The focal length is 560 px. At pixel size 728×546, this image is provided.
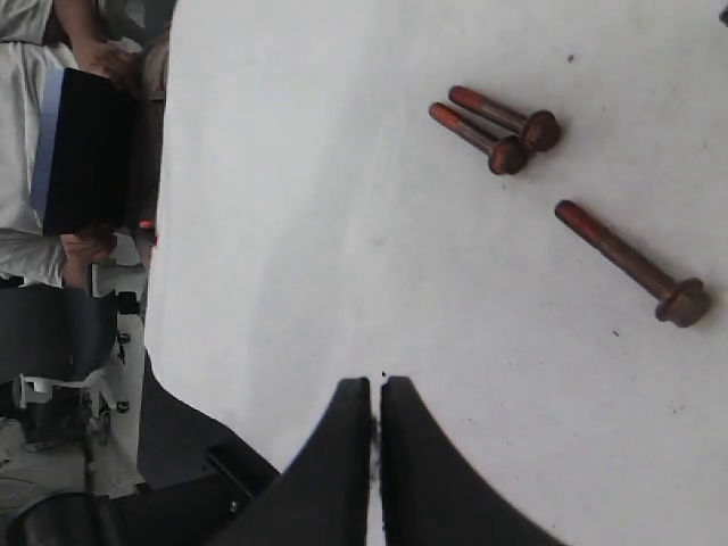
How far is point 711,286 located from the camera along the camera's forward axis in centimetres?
20.6

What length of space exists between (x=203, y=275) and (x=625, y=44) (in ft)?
1.406

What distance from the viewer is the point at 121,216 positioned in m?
1.029

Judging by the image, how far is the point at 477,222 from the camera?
0.292 m

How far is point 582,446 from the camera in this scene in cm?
24.1

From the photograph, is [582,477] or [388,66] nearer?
[582,477]

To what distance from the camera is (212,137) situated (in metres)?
0.548

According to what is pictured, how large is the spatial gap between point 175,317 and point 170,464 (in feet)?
0.515

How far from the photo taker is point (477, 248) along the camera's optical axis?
11.46 inches

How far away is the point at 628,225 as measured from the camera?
0.232 m

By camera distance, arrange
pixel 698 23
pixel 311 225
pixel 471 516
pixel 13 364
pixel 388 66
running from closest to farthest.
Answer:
pixel 471 516
pixel 698 23
pixel 388 66
pixel 311 225
pixel 13 364

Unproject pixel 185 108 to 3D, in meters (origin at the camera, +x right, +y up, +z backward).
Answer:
(-0.198, 0.150, -0.602)

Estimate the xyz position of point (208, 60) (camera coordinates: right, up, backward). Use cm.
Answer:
(-16.3, 18.9, -56.6)

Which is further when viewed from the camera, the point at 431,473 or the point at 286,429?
the point at 286,429

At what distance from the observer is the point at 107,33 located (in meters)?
1.321

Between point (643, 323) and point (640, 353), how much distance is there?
0.039 feet

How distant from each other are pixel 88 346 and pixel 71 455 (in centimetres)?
218.4

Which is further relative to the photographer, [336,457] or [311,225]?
[311,225]

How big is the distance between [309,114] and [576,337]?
0.861ft

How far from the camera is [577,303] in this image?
247mm

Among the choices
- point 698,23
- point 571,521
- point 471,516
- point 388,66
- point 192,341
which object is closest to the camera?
point 471,516

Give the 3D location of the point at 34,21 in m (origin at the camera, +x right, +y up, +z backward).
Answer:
(-0.798, 0.540, -1.335)

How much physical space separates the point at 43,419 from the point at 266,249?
152.71 inches
